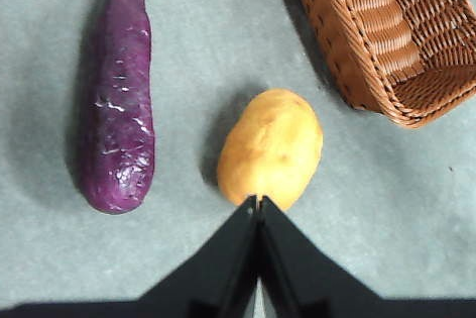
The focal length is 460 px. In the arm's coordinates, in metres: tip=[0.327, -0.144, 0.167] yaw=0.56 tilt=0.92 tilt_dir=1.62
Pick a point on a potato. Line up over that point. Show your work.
Potato: at (271, 152)
Where the gripper would land: (107, 263)
Error right in the image ≈ 0.073 m
Error up in the image ≈ 0.060 m
Image right, in the arm's axes = (cos(yaw), sin(yaw)) = (cos(0.56), sin(0.56)) = (0.847, 0.531)
Image up, in the arm's axes = (-sin(yaw), cos(yaw)) = (-0.531, 0.847)
Move = error right * image right + error up * image up = 0.073 * (0.847, 0.531) + 0.060 * (-0.531, 0.847) = (0.030, 0.090) m
Goal = tip + move = (0.327, -0.144) + (0.030, 0.090) = (0.357, -0.054) m
Length of the move = sqrt(0.030^2 + 0.090^2) = 0.095 m
Lined up to begin with (within 0.02 m)? 0.095 >= 0.02, so no
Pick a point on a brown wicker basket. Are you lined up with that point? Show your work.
Brown wicker basket: at (405, 44)
Where the gripper would land: (107, 263)
Error right in the image ≈ 0.267 m
Error up in the image ≈ 0.223 m
Image right, in the arm's axes = (cos(yaw), sin(yaw)) = (cos(0.56), sin(0.56)) = (0.847, 0.531)
Image up, in the arm's axes = (-sin(yaw), cos(yaw)) = (-0.531, 0.847)
Move = error right * image right + error up * image up = 0.267 * (0.847, 0.531) + 0.223 * (-0.531, 0.847) = (0.108, 0.331) m
Goal = tip + move = (0.327, -0.144) + (0.108, 0.331) = (0.435, 0.187) m
Length of the move = sqrt(0.108^2 + 0.331^2) = 0.348 m
Lined up (within 0.02 m)? 0.348 >= 0.02, so no
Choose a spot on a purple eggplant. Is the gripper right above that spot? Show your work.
Purple eggplant: at (116, 125)
Where the gripper would land: (107, 263)
Error right in the image ≈ -0.016 m
Error up in the image ≈ 0.061 m
Image right, in the arm's axes = (cos(yaw), sin(yaw)) = (cos(0.56), sin(0.56)) = (0.847, 0.531)
Image up, in the arm's axes = (-sin(yaw), cos(yaw)) = (-0.531, 0.847)
Move = error right * image right + error up * image up = -0.016 * (0.847, 0.531) + 0.061 * (-0.531, 0.847) = (-0.046, 0.043) m
Goal = tip + move = (0.327, -0.144) + (-0.046, 0.043) = (0.281, -0.101) m
Length of the move = sqrt((-0.046)^2 + 0.043^2) = 0.063 m
Lined up (within 0.02 m)? 0.063 >= 0.02, so no
